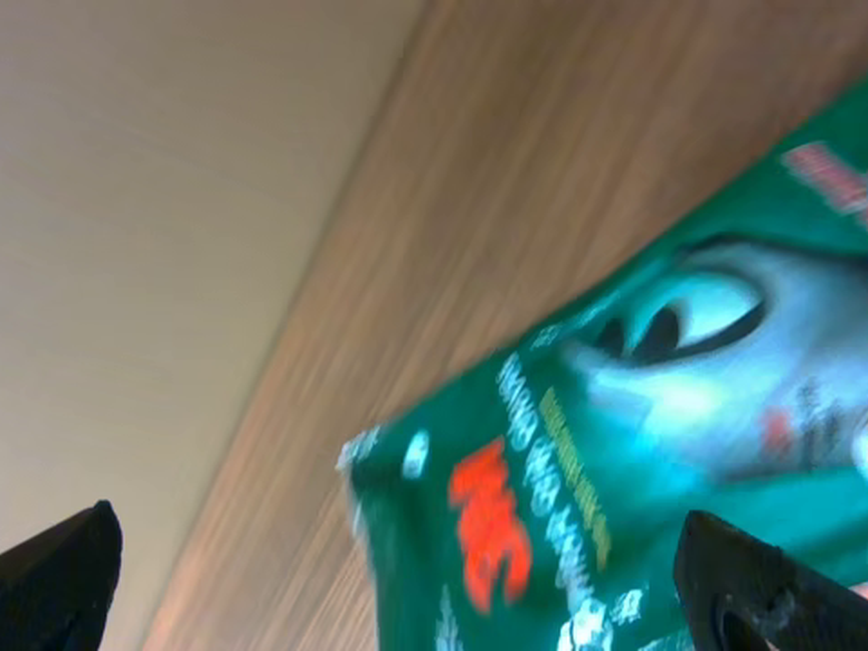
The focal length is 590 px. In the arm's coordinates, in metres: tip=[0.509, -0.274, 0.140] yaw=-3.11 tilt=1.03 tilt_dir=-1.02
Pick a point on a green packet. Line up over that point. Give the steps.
Green packet: at (747, 387)
Spot straight below the gripper: (651, 558)
Gap right in the image ≈ 0.038 m
Gap up in the image ≈ 0.048 m
Image right, in the arm's axes = (cos(yaw), sin(yaw)) = (cos(-3.11), sin(-3.11)) = (-1.000, -0.032)
Image up, in the arm's axes = (-sin(yaw), cos(yaw)) = (0.032, -1.000)
Move = gap right · image right + gap up · image up = 0.038 · (-1.000, -0.032) + 0.048 · (0.032, -1.000) = (-0.036, -0.049) m
Goal = tip + move = (0.509, -0.274) + (-0.036, -0.049) = (0.473, -0.323) m
Length of the move = √((-0.036)² + (-0.049)²) = 0.061 m
Lined up before the move (within 0.02 m)? 0.061 ≥ 0.02, so no
